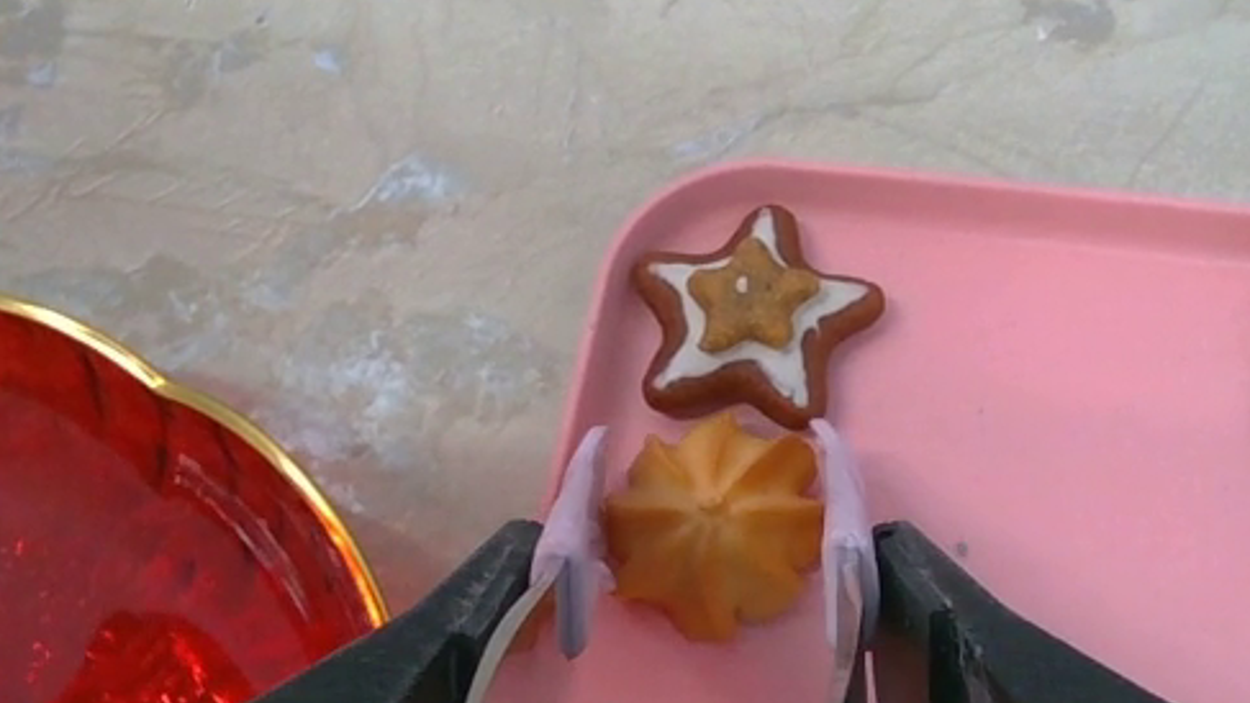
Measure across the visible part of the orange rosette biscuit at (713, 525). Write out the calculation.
Physical size ≈ 3.9 cm
Edges: (713, 416), (713, 640)
Apparent size = 640 − 416 = 224 px
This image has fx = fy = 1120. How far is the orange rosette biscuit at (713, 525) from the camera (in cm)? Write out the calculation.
Distance from the camera = focal length × physical size / apparent size = 1120 × 3.9 / 224 = 19.5 cm
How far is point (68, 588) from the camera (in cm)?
21.4
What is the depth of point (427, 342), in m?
0.244
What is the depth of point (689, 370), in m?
0.222
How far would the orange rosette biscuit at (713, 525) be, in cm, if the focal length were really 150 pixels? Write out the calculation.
Distance from the camera = focal length × physical size / apparent size = 150 × 3.9 / 224 = 2.6 cm
